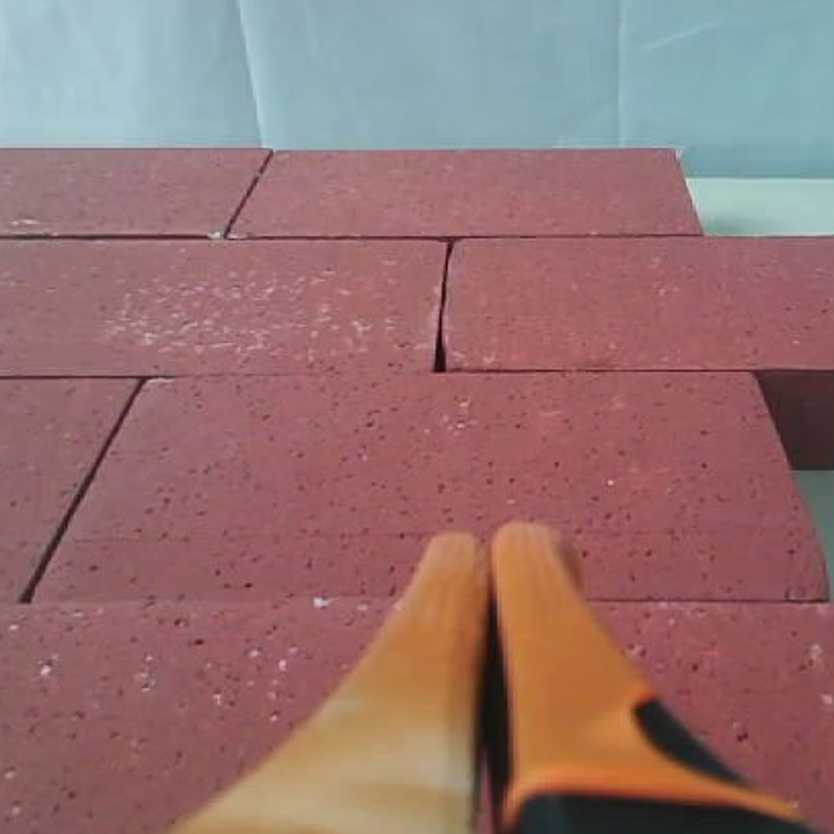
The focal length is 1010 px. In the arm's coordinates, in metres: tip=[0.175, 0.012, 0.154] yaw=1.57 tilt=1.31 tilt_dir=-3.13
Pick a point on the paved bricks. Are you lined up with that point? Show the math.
Paved bricks: pixel (444, 452)
Where the gripper would land if lowered vertically: below the picture
Error right in the picture ≈ -0.022 m
Error up in the picture ≈ 0.184 m
Picture right, in the arm's axes = (cos(yaw), sin(yaw)) = (cos(1.57), sin(1.57)) = (0.001, 1.000)
Picture up, in the arm's axes = (-sin(yaw), cos(yaw)) = (-1.000, 0.001)
Move = error right * picture right + error up * picture up = -0.022 * (0.001, 1.000) + 0.184 * (-1.000, 0.001) = (-0.184, -0.022) m
New position = tip + move = (0.175, 0.012) + (-0.184, -0.022) = (-0.009, -0.010) m
Length of the move = sqrt((-0.184)^2 + (-0.022)^2) = 0.185 m
Lined up (within 0.02 m)? 0.185 >= 0.02, so no
